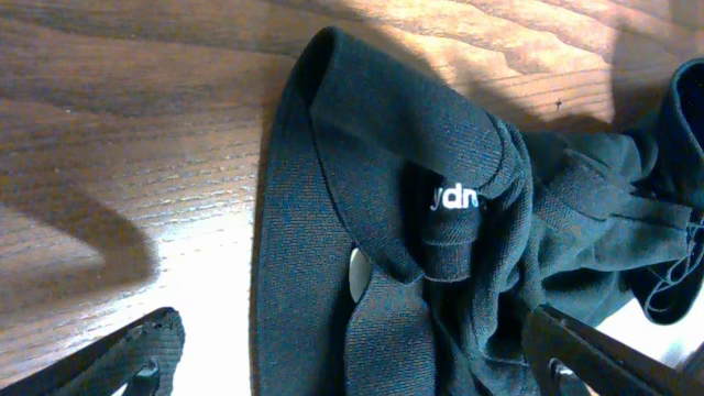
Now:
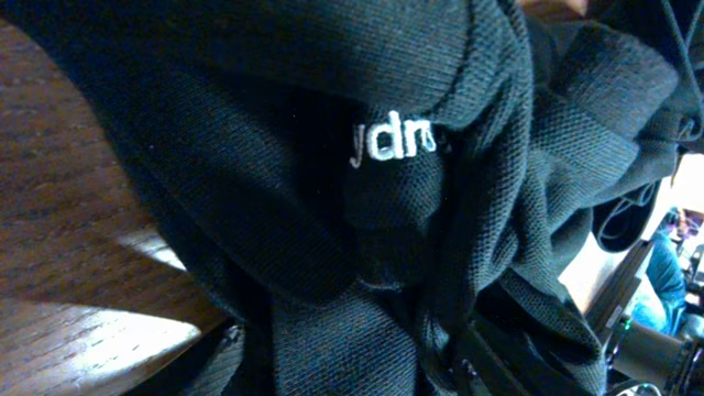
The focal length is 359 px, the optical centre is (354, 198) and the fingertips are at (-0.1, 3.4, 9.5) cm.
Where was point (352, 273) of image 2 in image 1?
[419, 270]
